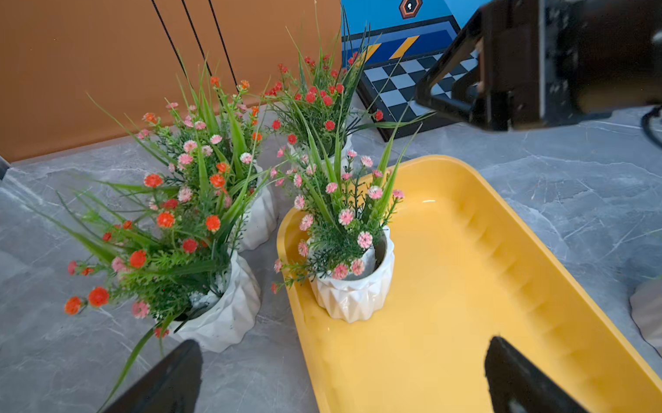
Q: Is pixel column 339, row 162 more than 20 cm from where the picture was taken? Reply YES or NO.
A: YES
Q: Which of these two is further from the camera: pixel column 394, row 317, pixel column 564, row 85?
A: pixel column 394, row 317
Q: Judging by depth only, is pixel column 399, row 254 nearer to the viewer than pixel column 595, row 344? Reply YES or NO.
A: NO
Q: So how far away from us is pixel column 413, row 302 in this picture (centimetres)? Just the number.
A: 33.3
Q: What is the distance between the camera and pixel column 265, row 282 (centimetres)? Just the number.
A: 36.1
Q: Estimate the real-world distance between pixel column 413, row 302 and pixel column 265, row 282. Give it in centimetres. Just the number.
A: 17.4
